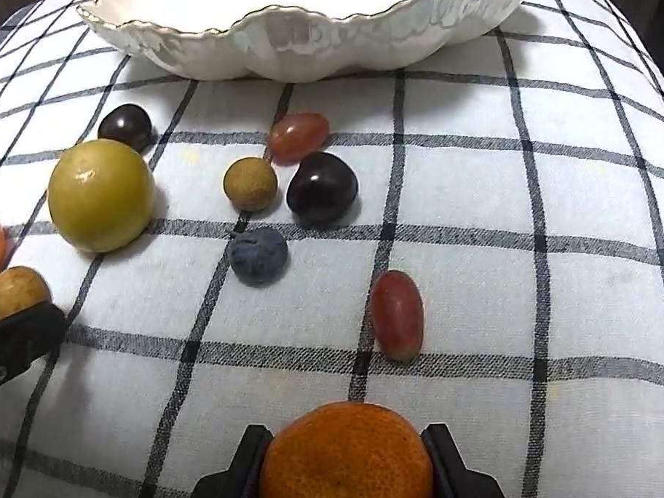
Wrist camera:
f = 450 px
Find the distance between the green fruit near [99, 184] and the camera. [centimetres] Its depth is about 14.8 cm.
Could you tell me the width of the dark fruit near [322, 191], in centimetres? 2.4 cm, roughly.
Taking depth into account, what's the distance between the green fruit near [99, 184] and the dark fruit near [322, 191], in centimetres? About 8.7 cm, straight-line.
